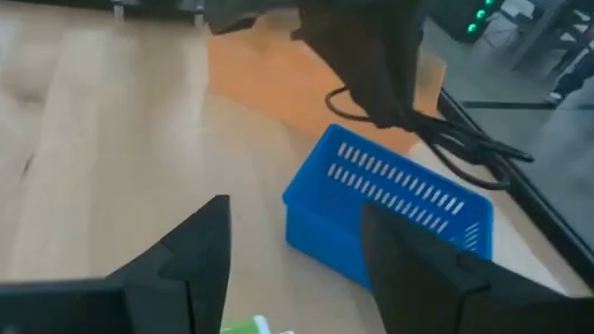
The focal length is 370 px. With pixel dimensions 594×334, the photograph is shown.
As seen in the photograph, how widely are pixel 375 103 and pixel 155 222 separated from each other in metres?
0.186

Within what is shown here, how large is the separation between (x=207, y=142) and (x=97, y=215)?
4.94 inches

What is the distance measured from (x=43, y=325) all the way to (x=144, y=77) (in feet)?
1.361

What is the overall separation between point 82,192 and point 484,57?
3313 millimetres

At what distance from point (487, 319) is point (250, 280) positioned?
0.235 metres

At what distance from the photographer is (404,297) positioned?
0.275ft

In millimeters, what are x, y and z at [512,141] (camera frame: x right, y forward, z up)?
(1217, 2214, 147)

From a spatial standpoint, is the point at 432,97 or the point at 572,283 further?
the point at 432,97

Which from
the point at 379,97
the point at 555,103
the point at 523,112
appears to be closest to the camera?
the point at 379,97

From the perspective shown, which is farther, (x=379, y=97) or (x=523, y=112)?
(x=523, y=112)

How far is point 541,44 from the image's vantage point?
2.960m

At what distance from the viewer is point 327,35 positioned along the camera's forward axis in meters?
0.220

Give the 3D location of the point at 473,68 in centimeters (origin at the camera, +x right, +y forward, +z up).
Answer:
(127.6, 281.0, 71.6)

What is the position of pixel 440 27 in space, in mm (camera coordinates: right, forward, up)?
(1219, 3287, 1198)

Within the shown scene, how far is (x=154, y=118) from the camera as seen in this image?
0.366 m

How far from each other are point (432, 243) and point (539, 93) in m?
3.255

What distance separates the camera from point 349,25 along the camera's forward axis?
0.210m

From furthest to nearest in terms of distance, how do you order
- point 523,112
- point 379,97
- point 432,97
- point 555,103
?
point 555,103, point 523,112, point 432,97, point 379,97

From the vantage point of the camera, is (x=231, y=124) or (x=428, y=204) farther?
(x=231, y=124)

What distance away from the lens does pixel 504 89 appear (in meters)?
2.701

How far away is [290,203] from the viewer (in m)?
0.263

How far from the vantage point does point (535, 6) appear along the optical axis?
2.865 meters

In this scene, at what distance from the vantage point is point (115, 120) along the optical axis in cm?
34.8
